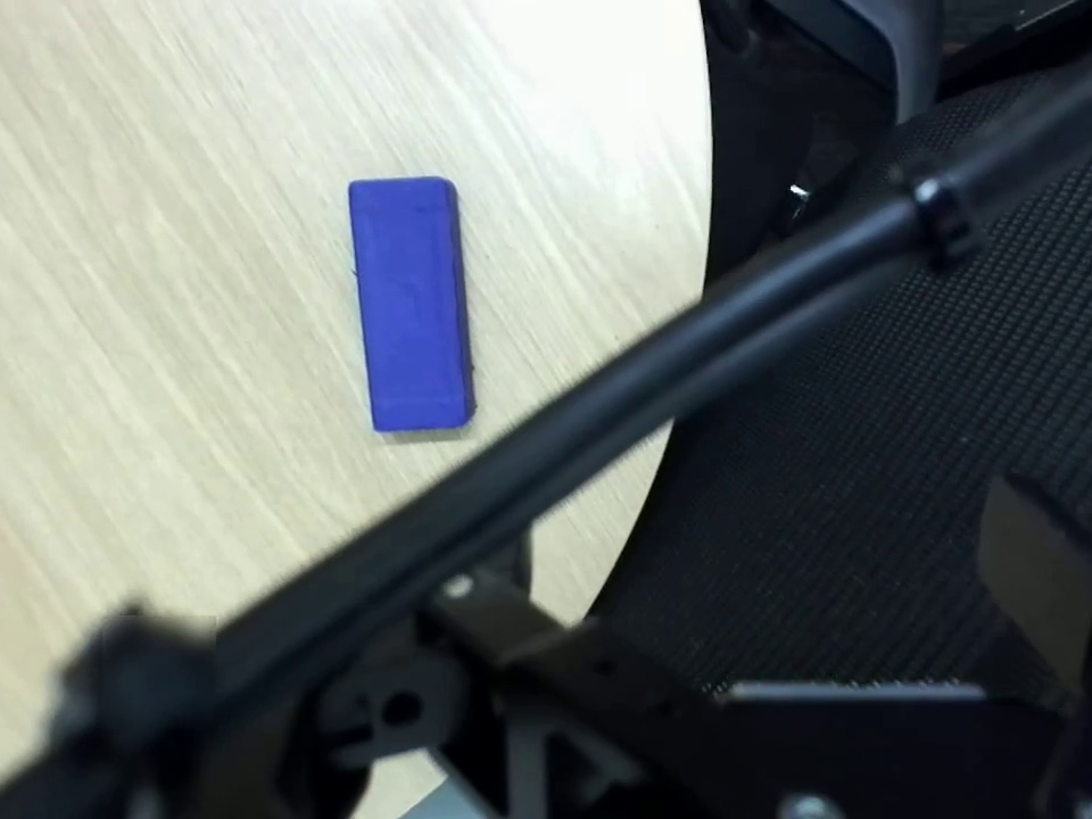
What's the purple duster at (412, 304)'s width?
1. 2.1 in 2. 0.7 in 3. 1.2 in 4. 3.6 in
1. 2.1 in
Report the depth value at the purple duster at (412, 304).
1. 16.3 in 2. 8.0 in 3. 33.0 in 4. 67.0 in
1. 16.3 in
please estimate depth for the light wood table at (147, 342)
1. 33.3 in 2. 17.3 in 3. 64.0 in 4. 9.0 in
2. 17.3 in
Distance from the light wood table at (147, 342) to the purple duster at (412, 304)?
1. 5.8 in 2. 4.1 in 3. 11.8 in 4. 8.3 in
1. 5.8 in
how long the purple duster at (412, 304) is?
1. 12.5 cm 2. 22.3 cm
1. 12.5 cm
